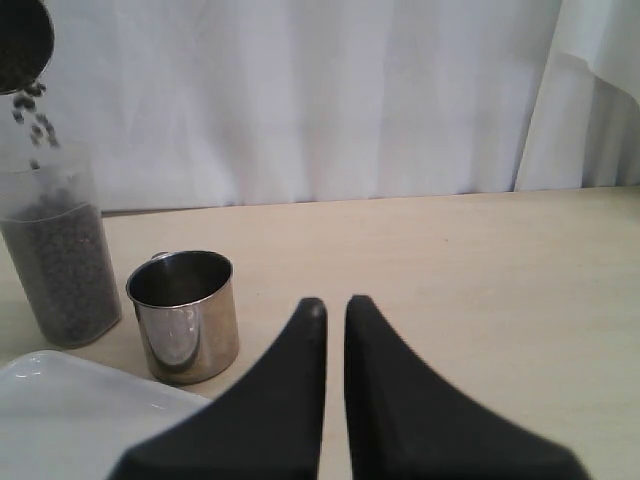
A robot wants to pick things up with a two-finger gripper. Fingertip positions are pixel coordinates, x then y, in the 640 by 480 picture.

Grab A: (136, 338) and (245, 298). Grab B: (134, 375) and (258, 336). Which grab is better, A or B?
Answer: A

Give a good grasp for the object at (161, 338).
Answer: [[127, 316], [240, 293]]

